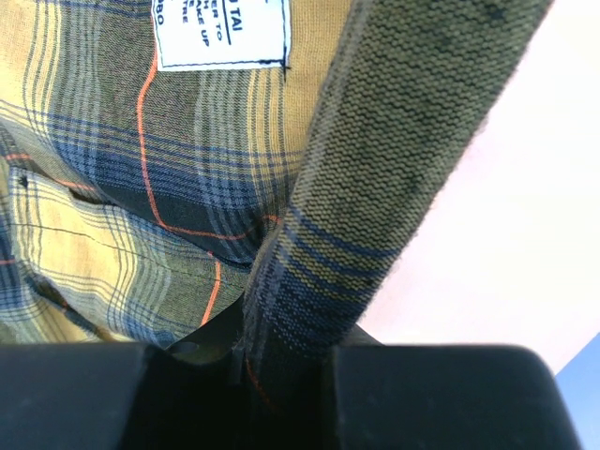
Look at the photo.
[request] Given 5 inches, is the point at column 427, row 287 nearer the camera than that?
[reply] Nope
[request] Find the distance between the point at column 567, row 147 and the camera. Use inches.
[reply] 9.7 inches
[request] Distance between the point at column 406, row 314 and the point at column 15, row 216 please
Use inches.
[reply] 10.2 inches
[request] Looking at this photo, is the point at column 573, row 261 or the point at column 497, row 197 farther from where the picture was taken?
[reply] The point at column 573, row 261
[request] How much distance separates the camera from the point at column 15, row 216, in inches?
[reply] 6.7 inches
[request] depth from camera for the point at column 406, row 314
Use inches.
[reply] 11.7 inches
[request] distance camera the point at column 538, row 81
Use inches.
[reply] 8.7 inches
